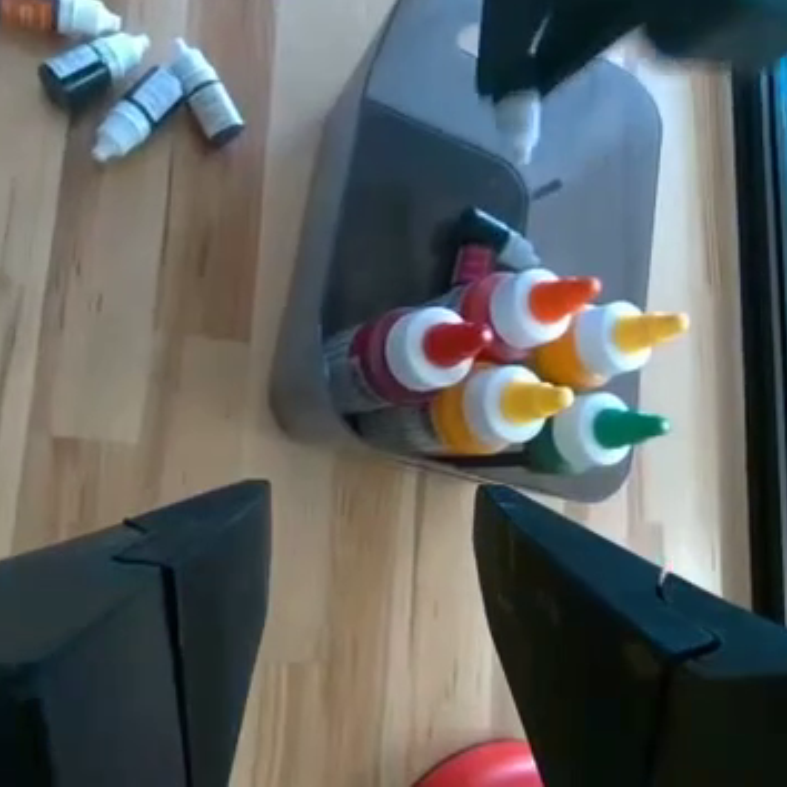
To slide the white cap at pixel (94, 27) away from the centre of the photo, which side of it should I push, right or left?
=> Right.
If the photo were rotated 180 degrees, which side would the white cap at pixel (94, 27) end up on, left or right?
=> Right.
